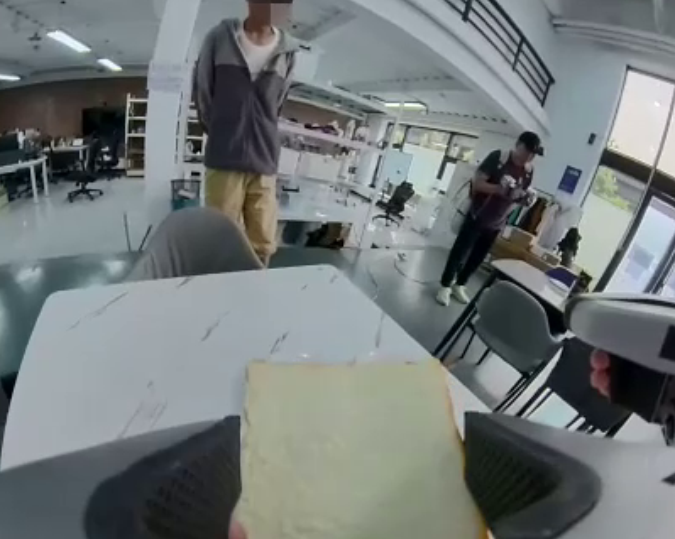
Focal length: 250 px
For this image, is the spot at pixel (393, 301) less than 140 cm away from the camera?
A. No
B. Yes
A
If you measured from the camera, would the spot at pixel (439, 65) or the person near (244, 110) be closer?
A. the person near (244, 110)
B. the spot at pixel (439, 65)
A
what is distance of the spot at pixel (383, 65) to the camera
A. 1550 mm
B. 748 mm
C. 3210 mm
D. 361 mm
C
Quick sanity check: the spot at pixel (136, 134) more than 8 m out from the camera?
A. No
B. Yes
A
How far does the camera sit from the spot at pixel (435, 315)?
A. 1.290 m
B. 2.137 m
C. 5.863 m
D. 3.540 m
B
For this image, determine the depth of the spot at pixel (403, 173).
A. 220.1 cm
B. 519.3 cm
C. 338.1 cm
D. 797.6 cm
B
